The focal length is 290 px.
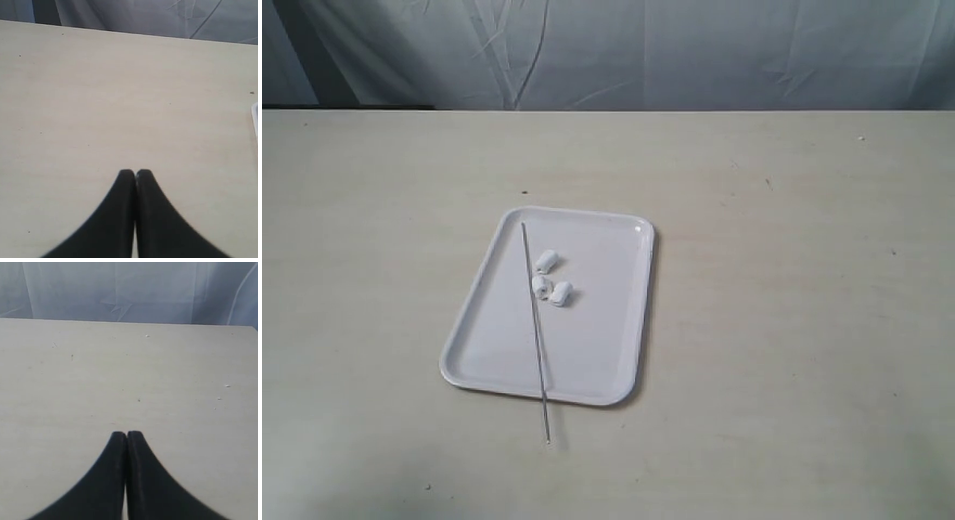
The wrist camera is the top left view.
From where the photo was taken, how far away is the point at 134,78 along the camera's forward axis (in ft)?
1.613

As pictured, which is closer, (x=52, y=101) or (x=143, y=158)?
(x=143, y=158)

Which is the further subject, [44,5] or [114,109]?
[44,5]

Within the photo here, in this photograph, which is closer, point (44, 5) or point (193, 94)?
point (193, 94)

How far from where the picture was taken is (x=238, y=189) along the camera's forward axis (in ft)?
1.071

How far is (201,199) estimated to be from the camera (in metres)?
0.313

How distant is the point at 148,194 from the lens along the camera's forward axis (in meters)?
0.094

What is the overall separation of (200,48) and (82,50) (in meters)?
0.246

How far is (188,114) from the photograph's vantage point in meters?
0.423

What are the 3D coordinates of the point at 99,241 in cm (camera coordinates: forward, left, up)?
(6.9, 0.7, -2.6)

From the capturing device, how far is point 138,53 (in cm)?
56.6

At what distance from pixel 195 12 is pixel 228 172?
1.707ft

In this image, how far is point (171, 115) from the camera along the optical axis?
1.376 ft

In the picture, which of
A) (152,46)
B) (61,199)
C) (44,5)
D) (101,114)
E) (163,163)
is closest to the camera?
(61,199)

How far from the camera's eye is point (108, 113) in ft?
1.356

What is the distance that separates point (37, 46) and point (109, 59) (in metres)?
0.144

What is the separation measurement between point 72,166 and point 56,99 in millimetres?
137

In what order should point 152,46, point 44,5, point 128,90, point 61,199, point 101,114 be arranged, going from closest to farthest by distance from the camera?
point 61,199, point 101,114, point 128,90, point 152,46, point 44,5

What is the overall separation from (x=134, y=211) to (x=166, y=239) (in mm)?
24

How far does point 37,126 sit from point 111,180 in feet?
0.432

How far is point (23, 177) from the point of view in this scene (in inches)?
12.66

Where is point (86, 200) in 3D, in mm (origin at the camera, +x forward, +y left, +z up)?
(304, 43, -73)

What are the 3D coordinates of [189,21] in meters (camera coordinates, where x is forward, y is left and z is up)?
(0.745, -0.159, 0.280)
